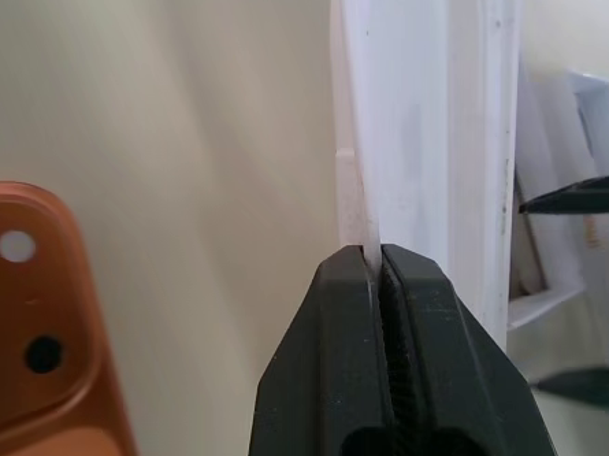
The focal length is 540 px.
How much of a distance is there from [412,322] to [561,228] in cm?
25.2

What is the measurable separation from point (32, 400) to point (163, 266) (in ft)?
0.136

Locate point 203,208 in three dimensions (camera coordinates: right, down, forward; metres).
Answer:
(-0.027, -0.005, 0.143)

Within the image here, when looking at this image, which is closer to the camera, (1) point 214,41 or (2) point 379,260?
(2) point 379,260

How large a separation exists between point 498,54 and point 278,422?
129 millimetres

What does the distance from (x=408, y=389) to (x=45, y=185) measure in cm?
9.2

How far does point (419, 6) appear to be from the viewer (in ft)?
0.458

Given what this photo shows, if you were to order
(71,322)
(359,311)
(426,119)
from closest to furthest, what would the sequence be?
(359,311) < (71,322) < (426,119)

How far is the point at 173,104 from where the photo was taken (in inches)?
5.67

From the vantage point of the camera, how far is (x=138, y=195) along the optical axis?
132 mm

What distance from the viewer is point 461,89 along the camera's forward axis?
151 millimetres

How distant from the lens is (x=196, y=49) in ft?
0.504

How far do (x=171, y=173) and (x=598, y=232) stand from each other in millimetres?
272

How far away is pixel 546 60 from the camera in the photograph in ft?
1.173

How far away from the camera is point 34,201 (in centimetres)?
10.7

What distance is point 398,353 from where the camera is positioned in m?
0.069

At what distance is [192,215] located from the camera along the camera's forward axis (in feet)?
0.460

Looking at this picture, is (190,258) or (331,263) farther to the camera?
(190,258)

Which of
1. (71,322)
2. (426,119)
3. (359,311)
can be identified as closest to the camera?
(359,311)

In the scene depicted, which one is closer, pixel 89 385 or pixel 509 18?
pixel 89 385

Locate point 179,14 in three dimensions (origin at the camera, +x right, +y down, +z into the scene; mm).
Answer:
(-35, -61, 152)

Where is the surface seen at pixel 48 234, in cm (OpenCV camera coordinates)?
(-5.0, 0.1, 10.7)
